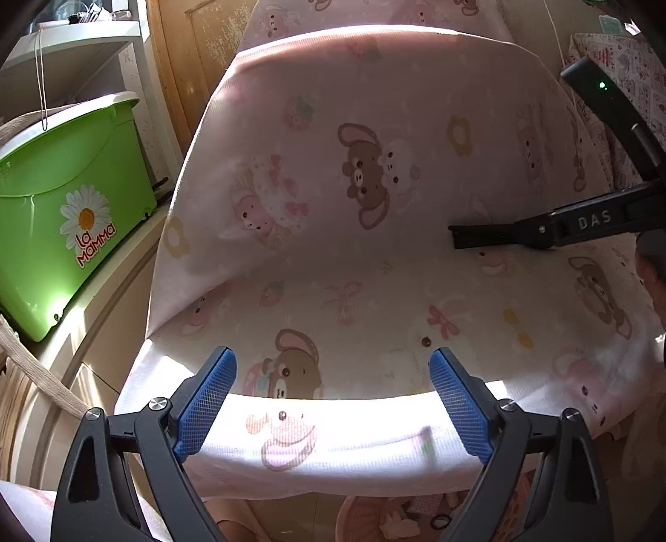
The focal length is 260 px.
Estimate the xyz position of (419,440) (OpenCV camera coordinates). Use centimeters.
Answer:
(4.4, 8.6, 10.8)

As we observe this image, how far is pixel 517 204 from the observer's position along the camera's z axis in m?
0.204

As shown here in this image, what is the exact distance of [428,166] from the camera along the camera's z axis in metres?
0.204

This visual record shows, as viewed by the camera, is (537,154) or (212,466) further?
(537,154)

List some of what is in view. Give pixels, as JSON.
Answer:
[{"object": "pink basket", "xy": [376, 521]}]

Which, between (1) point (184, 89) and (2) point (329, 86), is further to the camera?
(1) point (184, 89)

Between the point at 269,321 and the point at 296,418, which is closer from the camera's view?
the point at 296,418

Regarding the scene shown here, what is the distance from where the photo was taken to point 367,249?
0.234 metres

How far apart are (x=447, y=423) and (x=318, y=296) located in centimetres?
13.4

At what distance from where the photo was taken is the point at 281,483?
11.2 centimetres

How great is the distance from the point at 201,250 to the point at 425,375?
0.635 ft

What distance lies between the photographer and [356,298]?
19.9cm

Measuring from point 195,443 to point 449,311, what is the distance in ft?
0.554

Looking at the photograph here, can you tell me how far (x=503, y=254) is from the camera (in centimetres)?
20.3

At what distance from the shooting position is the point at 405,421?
118 mm

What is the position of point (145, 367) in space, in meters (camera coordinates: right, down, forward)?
(-0.163, 0.082, 0.173)

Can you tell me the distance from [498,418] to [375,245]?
0.187 meters

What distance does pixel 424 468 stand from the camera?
0.096 metres
